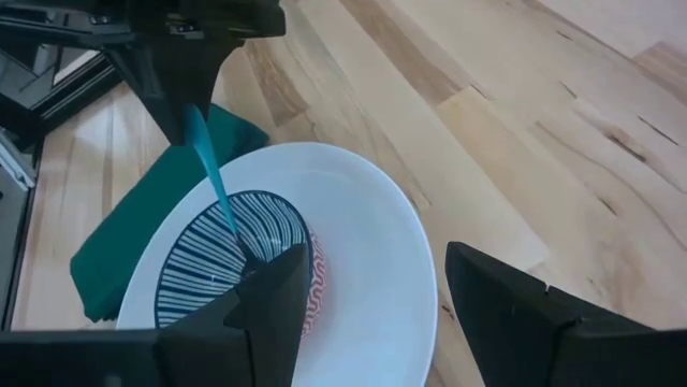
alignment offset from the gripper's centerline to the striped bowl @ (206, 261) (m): 0.113 left and 0.082 down
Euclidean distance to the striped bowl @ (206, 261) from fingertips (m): 0.190
